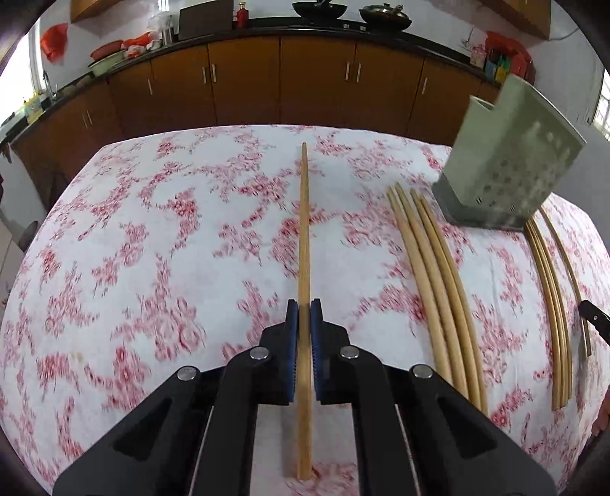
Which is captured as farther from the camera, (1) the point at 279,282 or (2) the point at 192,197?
(2) the point at 192,197

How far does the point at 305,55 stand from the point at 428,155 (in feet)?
3.529

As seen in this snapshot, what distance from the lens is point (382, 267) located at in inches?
6.02

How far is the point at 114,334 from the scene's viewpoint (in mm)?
109

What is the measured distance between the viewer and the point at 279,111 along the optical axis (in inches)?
45.87

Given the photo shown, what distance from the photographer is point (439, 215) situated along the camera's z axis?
0.620ft

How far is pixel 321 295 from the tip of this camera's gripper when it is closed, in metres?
0.015

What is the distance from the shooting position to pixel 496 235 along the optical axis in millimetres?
180

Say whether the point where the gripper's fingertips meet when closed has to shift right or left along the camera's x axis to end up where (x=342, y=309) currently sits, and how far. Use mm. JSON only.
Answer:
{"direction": "right", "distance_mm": 23}

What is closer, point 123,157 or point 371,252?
point 371,252

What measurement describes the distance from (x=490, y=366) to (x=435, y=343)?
0.053 meters

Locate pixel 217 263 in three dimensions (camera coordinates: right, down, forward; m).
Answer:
(-0.057, 0.010, 0.148)

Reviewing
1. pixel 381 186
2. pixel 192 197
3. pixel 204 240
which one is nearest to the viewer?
pixel 204 240

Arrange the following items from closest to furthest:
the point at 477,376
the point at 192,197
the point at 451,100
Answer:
the point at 477,376
the point at 192,197
the point at 451,100

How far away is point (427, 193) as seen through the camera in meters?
0.206

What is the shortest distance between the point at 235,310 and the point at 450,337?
0.441 ft

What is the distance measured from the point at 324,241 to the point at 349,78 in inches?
48.37

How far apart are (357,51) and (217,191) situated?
1201 mm

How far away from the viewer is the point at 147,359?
10.5cm

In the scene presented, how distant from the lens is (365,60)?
89.2cm

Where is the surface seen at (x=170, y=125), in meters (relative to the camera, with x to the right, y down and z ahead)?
(-0.847, -0.779, 1.171)

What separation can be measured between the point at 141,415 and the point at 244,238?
133mm

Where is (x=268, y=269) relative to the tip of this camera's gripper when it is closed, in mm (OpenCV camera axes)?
(-22, -21, 17)

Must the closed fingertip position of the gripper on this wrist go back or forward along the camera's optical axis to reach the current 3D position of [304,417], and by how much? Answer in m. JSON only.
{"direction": "back", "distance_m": 0.037}

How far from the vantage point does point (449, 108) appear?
1.029 metres

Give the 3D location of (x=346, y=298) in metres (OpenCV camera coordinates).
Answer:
(0.025, 0.030, 0.138)

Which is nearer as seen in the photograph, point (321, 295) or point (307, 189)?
point (321, 295)
